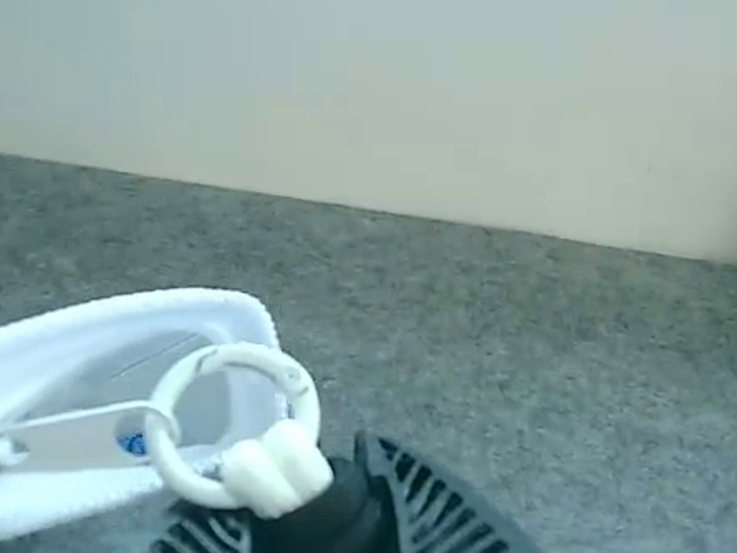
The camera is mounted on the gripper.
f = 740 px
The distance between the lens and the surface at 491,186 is 49.4 centimetres.
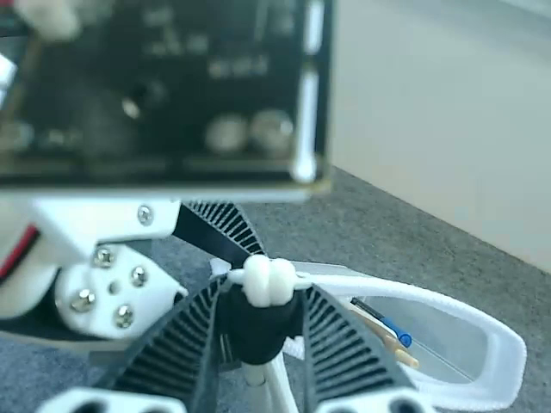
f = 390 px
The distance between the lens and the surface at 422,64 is 44.3 centimetres.
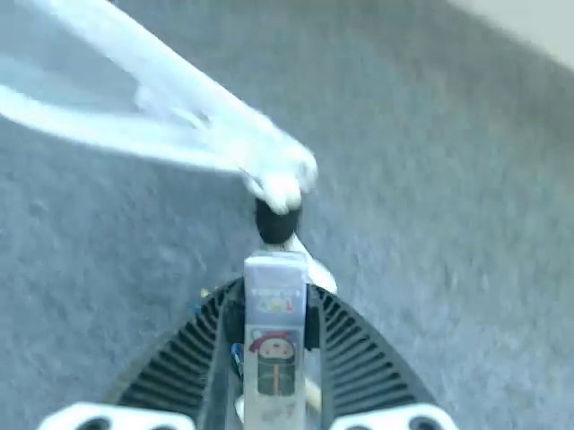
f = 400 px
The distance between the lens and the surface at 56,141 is 31.6 centimetres.
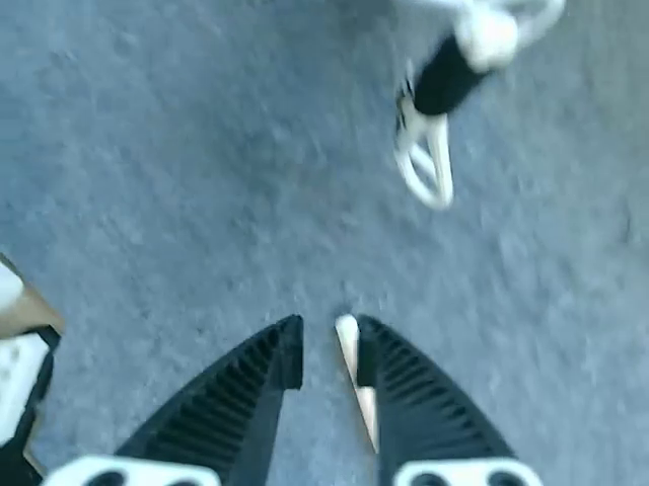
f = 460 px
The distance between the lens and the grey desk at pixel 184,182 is 24.6 centimetres.
